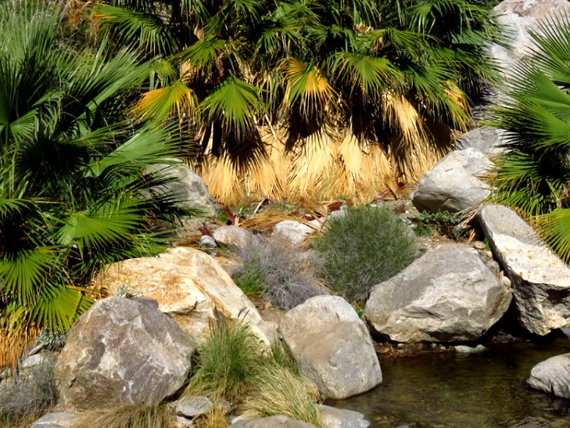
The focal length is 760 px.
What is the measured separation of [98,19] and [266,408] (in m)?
6.45

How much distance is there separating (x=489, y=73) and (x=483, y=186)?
2.24 m

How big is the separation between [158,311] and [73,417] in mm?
1149

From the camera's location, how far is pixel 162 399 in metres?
6.41

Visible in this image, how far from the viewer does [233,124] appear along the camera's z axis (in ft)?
36.5

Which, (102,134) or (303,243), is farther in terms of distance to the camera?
(303,243)

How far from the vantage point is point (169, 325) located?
6.77 metres

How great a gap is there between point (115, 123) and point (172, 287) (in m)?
1.89

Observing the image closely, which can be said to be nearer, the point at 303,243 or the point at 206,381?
the point at 206,381

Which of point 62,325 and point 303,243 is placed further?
point 303,243

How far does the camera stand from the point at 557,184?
907 cm

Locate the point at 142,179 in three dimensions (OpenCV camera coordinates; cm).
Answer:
(-147, -36, 790)

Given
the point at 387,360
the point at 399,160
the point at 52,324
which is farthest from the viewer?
the point at 399,160

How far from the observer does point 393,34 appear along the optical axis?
10.8 meters

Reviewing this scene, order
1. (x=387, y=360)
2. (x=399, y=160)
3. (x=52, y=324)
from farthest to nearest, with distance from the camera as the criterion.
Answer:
(x=399, y=160)
(x=387, y=360)
(x=52, y=324)

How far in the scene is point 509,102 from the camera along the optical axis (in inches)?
381

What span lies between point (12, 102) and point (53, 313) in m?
1.92

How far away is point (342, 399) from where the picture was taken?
23.6ft

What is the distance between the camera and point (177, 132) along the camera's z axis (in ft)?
35.2

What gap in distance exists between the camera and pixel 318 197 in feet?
36.8

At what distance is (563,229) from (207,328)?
13.7 feet

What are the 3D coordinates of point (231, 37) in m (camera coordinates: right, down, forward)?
(-0.78, -2.54, 10.98)

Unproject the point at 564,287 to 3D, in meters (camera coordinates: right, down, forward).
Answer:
(3.05, 0.80, 8.30)
